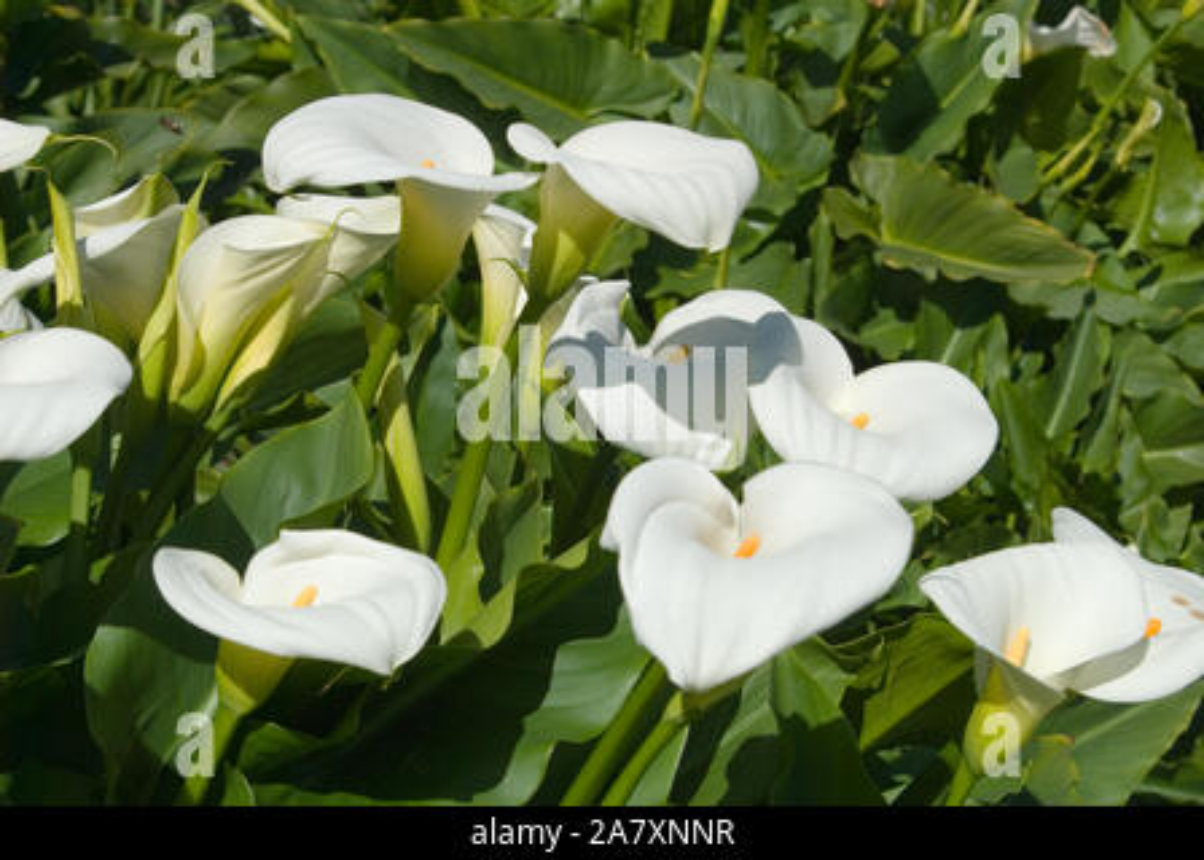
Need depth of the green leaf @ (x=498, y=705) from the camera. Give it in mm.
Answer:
~973mm
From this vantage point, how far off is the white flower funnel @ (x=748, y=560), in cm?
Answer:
~78.1cm
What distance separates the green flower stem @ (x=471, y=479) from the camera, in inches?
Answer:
~38.5in
